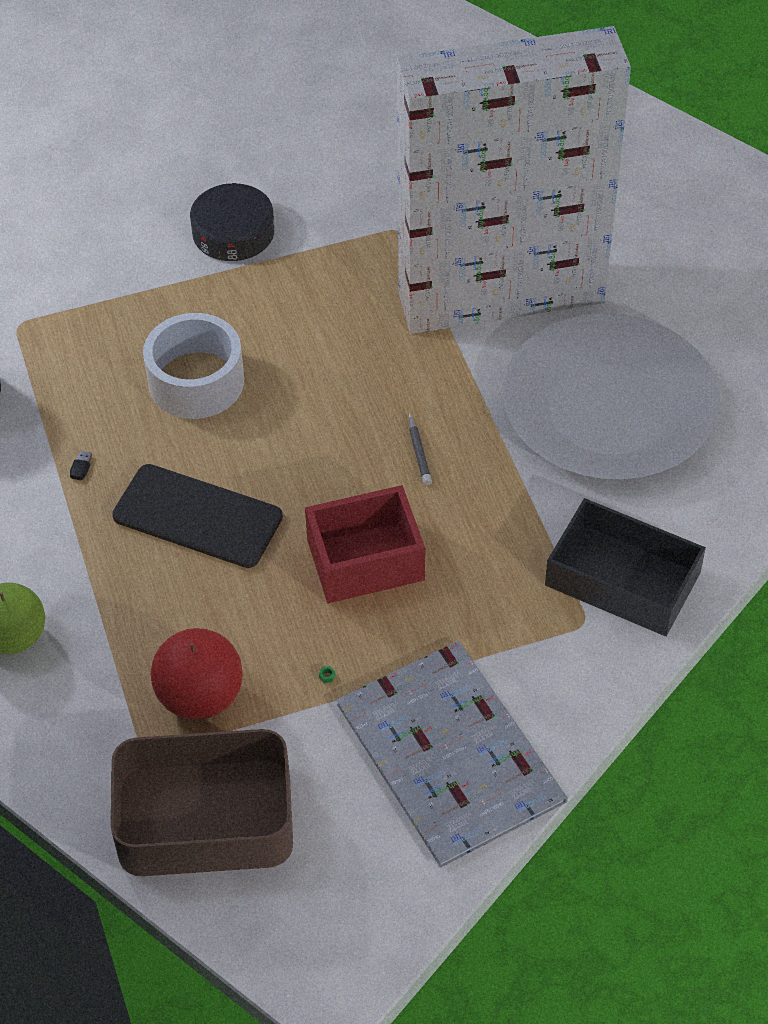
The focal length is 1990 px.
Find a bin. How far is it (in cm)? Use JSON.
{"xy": [365, 544], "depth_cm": 181.9}
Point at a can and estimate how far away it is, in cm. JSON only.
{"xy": [232, 222], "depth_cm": 202.2}
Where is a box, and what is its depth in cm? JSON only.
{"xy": [508, 176], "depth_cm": 182.8}
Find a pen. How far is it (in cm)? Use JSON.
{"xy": [419, 452], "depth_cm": 187.5}
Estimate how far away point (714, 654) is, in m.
2.661
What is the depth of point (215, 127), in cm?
215.7
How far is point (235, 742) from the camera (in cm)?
165.9
